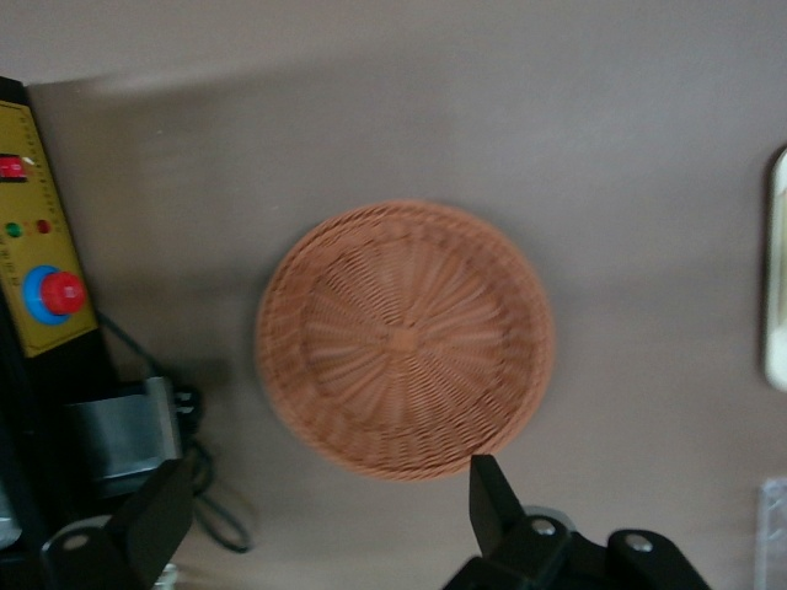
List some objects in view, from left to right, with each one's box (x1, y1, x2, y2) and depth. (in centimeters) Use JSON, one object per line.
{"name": "yellow black control box", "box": [0, 101, 97, 358], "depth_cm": 45.1}
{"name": "round wicker basket", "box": [256, 200, 553, 481], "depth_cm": 51.4}

